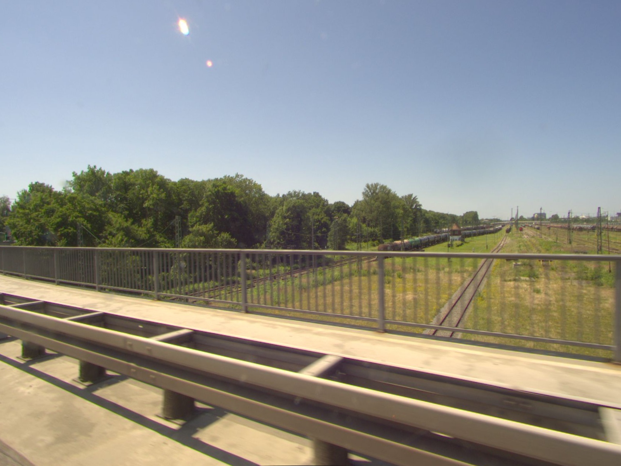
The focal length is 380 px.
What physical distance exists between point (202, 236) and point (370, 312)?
39.2 meters

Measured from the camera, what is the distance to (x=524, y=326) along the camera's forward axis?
3570cm

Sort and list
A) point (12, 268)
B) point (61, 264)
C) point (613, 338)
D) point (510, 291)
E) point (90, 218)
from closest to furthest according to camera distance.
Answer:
point (61, 264) < point (12, 268) < point (613, 338) < point (510, 291) < point (90, 218)

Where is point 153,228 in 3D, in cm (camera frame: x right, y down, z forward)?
(-3099, -75, 7425)

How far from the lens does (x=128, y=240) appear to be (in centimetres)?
7008

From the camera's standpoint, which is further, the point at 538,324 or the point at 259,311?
the point at 259,311

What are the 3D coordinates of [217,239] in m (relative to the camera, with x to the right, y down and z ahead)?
(-17.62, 1.15, 71.32)

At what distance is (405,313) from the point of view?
41159 mm

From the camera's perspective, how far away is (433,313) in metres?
42.3

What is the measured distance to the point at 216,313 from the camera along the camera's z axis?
1600 inches

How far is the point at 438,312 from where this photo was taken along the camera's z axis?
43.6 meters

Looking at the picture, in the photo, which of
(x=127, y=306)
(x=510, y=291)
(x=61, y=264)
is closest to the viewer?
(x=127, y=306)

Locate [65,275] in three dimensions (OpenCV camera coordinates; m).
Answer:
(-6.49, 1.08, 9.88)

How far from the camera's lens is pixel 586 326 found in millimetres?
36033

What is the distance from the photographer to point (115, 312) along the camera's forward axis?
21.1 ft

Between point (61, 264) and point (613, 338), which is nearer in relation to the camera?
point (61, 264)

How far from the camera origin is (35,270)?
36.5 feet

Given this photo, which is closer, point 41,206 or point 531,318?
point 531,318

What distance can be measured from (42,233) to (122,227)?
14063 mm

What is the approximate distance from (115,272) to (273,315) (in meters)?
34.7

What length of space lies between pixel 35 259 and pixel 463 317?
39.8 m

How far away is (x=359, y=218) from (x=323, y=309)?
33577 millimetres

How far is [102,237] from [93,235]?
4.13 metres
